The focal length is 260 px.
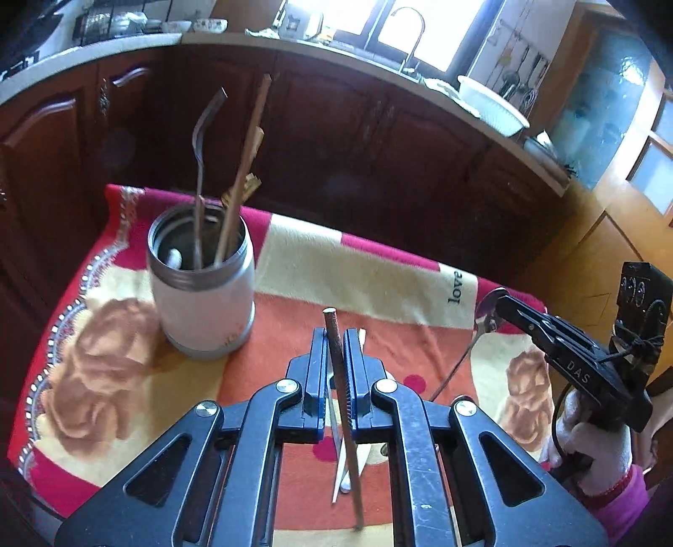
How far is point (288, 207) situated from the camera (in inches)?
42.41

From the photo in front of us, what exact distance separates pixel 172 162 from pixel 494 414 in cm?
132.1

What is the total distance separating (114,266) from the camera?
0.832 ft

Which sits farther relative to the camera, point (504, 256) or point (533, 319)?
point (504, 256)

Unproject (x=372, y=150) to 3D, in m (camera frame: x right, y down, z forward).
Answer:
(0.144, -0.451, 0.855)

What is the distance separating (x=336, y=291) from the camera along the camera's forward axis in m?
0.328

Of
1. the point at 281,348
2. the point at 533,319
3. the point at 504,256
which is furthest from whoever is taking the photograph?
the point at 504,256

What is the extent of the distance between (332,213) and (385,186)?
25.7cm

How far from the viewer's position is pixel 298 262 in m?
0.320

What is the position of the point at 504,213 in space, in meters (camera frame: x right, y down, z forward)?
(0.758, -0.276, 0.940)

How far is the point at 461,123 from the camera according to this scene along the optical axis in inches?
28.34

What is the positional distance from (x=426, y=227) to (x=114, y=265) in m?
1.095

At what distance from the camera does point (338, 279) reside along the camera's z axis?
331mm

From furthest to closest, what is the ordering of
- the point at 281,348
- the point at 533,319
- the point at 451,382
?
the point at 451,382
the point at 281,348
the point at 533,319

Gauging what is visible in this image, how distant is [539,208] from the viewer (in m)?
0.880

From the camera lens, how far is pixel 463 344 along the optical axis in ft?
1.160

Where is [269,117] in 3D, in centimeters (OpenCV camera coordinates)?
(-22.4, -56.3, 78.0)

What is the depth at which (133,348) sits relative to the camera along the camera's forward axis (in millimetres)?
207

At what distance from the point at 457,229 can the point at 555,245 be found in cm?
50.1

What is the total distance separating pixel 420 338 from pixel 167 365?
0.315 m

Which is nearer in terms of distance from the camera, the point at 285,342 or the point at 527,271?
the point at 285,342

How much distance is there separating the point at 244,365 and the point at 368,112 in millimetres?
845
